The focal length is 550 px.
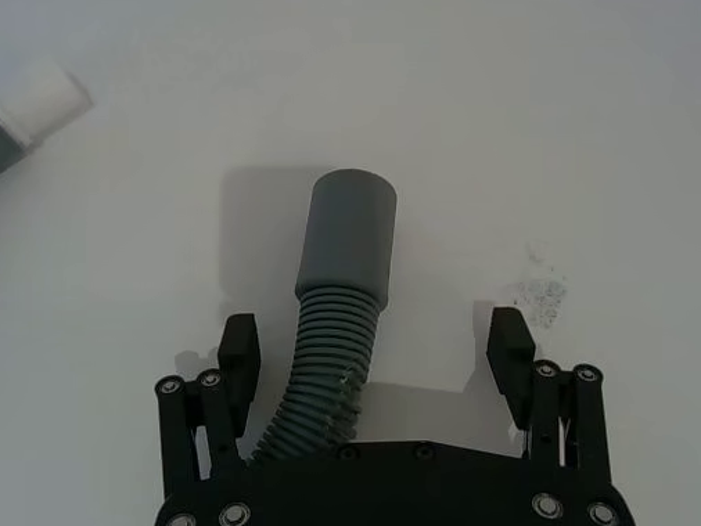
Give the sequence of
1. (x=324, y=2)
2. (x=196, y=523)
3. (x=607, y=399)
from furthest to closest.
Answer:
(x=324, y=2) → (x=607, y=399) → (x=196, y=523)

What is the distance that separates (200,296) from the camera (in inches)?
6.60

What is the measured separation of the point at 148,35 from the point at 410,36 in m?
0.098

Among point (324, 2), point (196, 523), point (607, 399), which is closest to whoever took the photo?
point (196, 523)

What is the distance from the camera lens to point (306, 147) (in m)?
0.187

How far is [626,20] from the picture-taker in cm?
20.4

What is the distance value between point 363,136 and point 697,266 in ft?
0.381

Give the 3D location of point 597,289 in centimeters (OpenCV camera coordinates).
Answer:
(7.6, 0.8, 16.7)

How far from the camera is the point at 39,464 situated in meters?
0.149

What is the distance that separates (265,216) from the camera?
0.177 meters

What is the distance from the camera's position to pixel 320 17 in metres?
0.205

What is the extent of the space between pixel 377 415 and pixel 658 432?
7.8cm

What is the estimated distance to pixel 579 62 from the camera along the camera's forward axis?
0.198 meters

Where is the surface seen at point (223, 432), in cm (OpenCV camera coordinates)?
(-3.1, 4.2, 13.6)

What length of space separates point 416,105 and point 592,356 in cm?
10.2

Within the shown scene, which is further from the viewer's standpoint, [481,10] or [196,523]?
[481,10]

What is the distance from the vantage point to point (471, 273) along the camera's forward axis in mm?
167

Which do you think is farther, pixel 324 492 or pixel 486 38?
pixel 486 38

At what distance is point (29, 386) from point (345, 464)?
0.336 feet

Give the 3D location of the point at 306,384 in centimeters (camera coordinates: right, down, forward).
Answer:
(-1.2, 3.3, 15.0)

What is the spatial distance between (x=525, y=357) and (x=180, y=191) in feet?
0.395

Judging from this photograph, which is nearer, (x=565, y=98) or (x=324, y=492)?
(x=324, y=492)

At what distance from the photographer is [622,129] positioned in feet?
0.620
